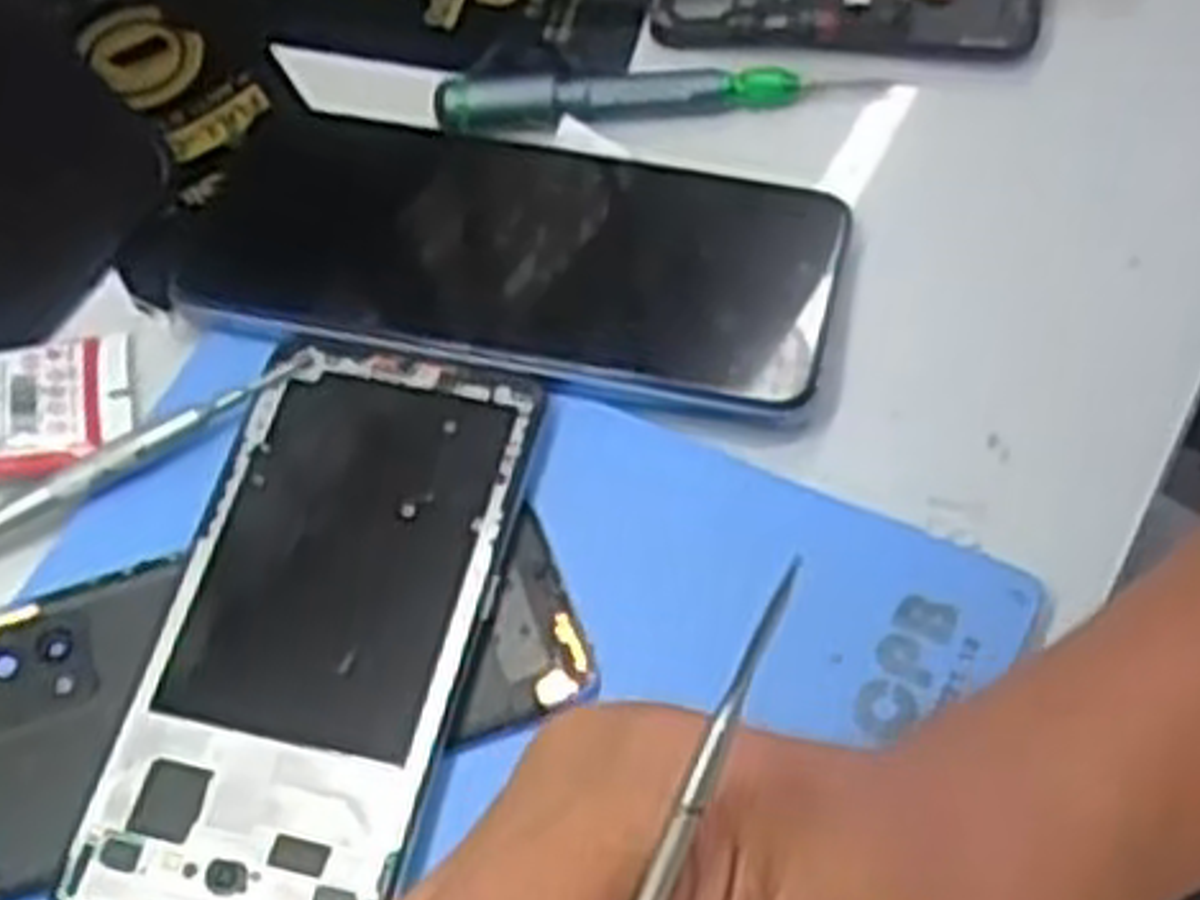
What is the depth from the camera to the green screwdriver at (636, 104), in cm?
47.3
